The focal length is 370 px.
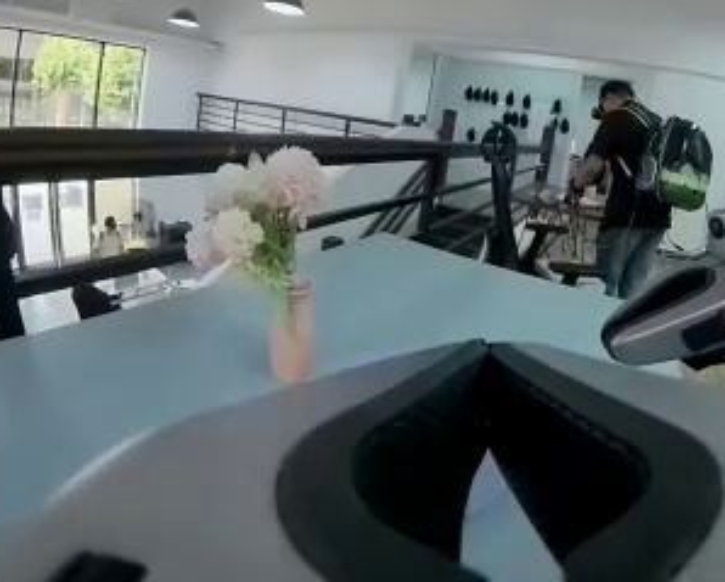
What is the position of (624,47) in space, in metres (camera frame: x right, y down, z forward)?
(2.777, -2.538, 2.678)

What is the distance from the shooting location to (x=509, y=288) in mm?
818

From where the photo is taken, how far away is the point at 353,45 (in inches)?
175.51

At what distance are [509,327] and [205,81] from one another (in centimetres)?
724.2

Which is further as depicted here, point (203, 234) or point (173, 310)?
point (173, 310)

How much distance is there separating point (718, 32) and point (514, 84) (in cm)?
287.4

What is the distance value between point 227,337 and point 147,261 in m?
0.272

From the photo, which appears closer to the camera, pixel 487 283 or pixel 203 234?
pixel 203 234

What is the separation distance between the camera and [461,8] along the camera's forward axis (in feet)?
11.554

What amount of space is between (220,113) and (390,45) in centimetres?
322.8

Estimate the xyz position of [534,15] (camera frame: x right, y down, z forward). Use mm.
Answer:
(1861, -3127, 3091)

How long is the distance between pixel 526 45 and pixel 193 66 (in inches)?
228.70

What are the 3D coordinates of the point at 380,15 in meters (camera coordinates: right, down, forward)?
(0.036, -3.653, 4.113)

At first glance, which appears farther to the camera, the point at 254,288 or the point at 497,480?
the point at 254,288

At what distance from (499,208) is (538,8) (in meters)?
3.567

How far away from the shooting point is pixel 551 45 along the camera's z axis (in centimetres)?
312.9

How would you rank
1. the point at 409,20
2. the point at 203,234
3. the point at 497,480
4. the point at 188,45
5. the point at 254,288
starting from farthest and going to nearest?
the point at 188,45
the point at 409,20
the point at 254,288
the point at 497,480
the point at 203,234

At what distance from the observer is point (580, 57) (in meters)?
3.004

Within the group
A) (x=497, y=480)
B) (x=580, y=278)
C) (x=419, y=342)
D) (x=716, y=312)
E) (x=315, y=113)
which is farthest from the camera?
(x=315, y=113)

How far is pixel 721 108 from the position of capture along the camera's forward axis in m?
2.329

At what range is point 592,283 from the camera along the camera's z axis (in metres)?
1.355

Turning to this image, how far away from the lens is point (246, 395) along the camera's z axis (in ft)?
1.597

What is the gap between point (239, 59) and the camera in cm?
560.5
